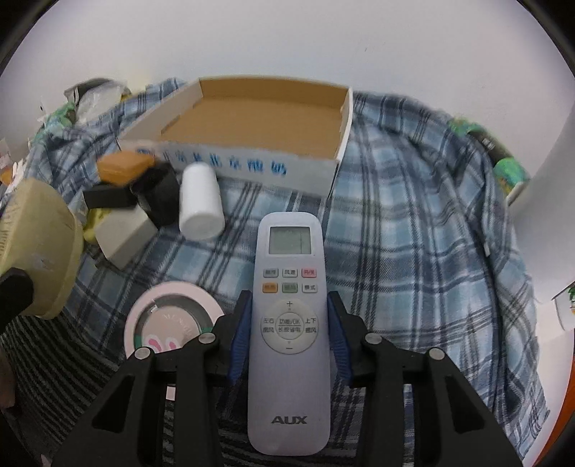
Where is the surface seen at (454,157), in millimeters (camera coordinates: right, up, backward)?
(192, 94, -186)

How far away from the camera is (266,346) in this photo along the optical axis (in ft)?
0.33

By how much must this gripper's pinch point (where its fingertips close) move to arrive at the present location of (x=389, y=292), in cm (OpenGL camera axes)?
(6.8, 0.2, -0.5)

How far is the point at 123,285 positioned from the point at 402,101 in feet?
1.18

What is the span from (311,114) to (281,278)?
0.775ft

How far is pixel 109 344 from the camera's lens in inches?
4.28

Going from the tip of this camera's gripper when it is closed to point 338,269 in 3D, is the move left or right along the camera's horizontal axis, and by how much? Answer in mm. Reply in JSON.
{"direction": "right", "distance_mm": 34}

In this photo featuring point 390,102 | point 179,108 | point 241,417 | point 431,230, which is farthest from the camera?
point 179,108

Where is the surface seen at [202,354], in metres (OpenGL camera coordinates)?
(-0.030, -0.041, -0.067)

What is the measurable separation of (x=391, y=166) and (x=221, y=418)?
0.827 ft

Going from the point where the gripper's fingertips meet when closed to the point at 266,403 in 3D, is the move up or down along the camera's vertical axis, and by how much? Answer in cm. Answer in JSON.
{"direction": "down", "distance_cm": 4.2}

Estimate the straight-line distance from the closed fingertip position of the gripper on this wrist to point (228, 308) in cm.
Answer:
3.8

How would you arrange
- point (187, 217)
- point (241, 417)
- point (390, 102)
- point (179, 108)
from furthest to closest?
point (179, 108) → point (390, 102) → point (187, 217) → point (241, 417)

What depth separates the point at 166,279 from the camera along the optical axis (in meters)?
0.14

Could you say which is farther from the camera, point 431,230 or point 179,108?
point 179,108

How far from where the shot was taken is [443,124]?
0.592 feet

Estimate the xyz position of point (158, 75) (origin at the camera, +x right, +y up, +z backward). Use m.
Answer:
(-0.284, 0.365, -0.326)

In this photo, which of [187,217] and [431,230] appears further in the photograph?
[431,230]

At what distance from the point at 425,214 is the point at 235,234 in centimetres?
16.2

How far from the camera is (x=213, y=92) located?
282mm

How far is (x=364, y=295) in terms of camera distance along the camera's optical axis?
13.4 centimetres

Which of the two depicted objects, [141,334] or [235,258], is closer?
[141,334]

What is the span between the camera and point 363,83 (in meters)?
0.30

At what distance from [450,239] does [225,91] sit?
352 mm

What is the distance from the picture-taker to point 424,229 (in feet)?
0.52

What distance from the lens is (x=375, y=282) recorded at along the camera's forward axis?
0.457 ft

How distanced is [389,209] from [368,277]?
69 millimetres
